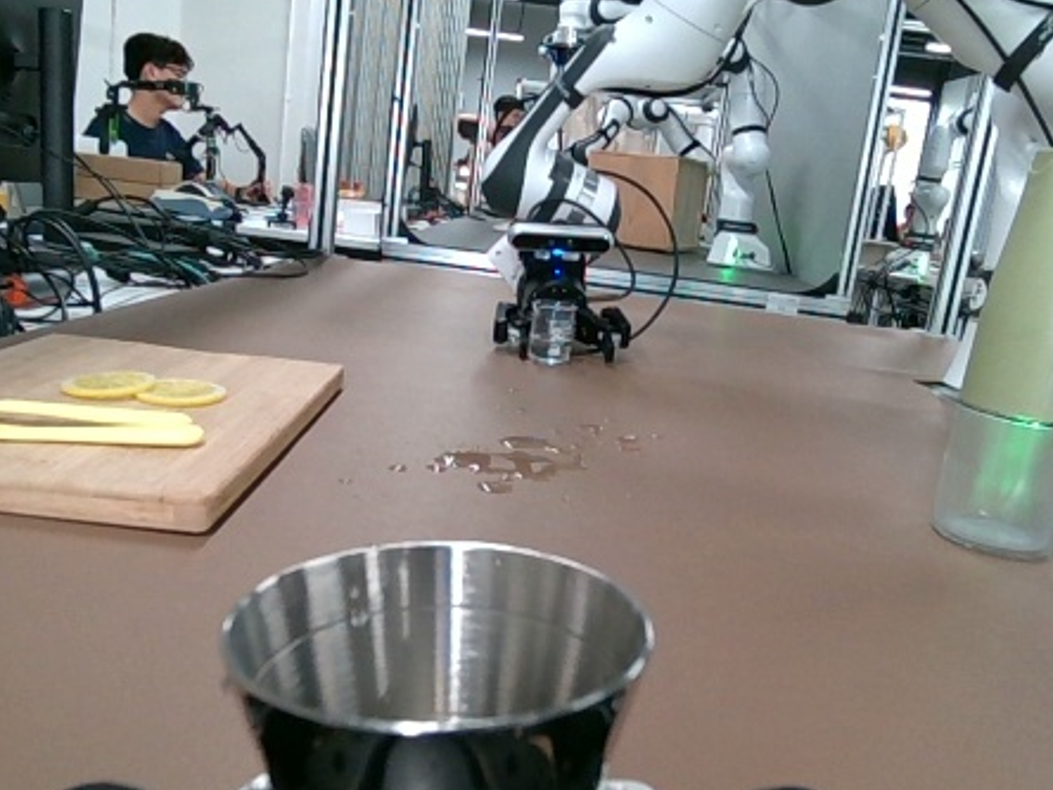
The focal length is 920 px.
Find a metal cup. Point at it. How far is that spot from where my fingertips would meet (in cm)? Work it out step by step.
Where the fingertips would meet: pixel (458, 741), depth ≈ 16.4 cm
Metal cup: pixel (430, 686), depth ≈ 13.4 cm
Forward = object depth - fingertip depth = 13.4 - 16.4 = -3.0 cm
Right of the fingertips ≈ -0.2 cm
Down from the fingertips ≈ -2.0 cm
Total distance = √(forward² + right² + down²) = √((-3.0)² + (-0.2)² + (-2.0)²) = 3.6 cm
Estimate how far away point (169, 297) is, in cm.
110.2
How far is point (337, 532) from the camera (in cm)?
45.9
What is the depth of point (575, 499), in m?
0.556
